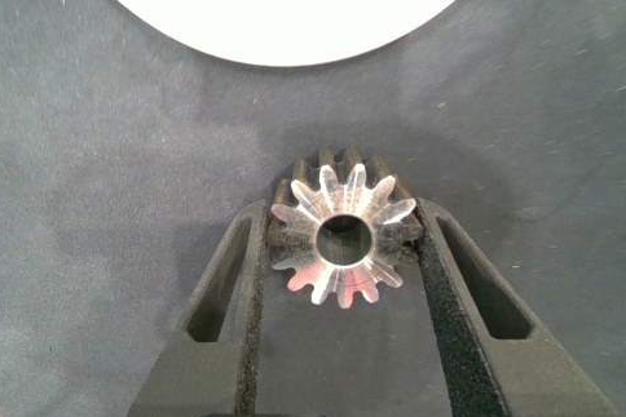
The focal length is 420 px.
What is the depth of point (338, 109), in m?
0.126
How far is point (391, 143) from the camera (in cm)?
12.9
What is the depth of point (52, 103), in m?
0.130
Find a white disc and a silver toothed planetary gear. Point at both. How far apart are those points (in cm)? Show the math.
White disc: pixel (273, 32), depth ≈ 11.5 cm
Silver toothed planetary gear: pixel (344, 226), depth ≈ 12.1 cm
Offset across the image ≈ 5.7 cm
Depth offset = 12.1 - 11.5 = 0.6 cm
Straight-line distance = sqrt(offset across the image^2 + depth offset^2) = sqrt(5.7^2 + 0.6^2) = 5.7 cm
